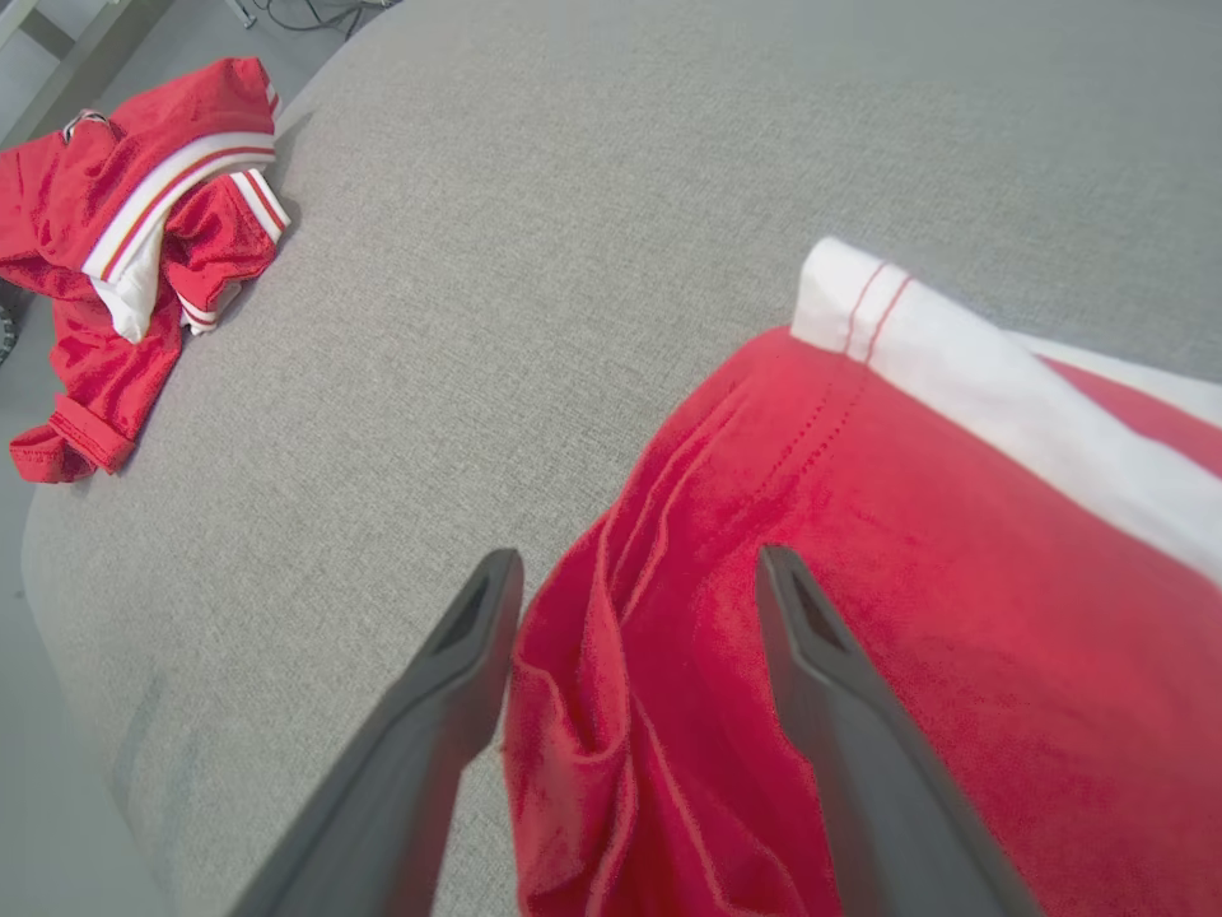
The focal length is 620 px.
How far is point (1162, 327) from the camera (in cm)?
15.2
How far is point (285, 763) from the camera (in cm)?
22.0
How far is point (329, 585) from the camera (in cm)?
23.2
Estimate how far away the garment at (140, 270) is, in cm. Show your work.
Physical size ≈ 13.7 cm
Edge pixels: (15, 283), (272, 257)
Size in the image = √((272 − 15)² + (283 − 257)²) = 258 px
Distance from the camera = focal length × physical size ÷ size in the image = 620 × 13.7 ÷ 258 = 32.9 cm
